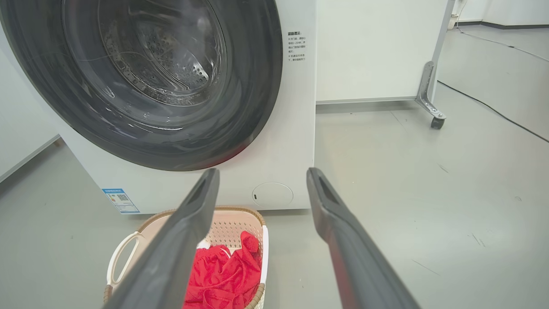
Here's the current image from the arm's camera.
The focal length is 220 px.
Input: I'm trying to figure out if the point at (369, 161) or the point at (170, 158) is closer to the camera. Which?
Output: The point at (170, 158).
Input: I'm trying to figure out if the point at (281, 203) or the point at (356, 148) is closer to the camera. Which?
Output: The point at (281, 203).
Input: I'm trying to figure out if the point at (351, 29) or the point at (387, 194) is closer to the camera. Which?
Output: The point at (387, 194).
Input: From the point at (387, 194), how far is the point at (369, 161) in cm? A rough figure will do. Say it as you would aloud.
Output: Seventeen centimetres.
Input: Please give distance of the point at (493, 84) from the point at (356, 148). [cm] A rough figure will do. Say it as you would aloud.
Output: One hundred thirteen centimetres.
Input: The point at (493, 84) is less than 70 centimetres from camera, true? True or false?
Output: False.
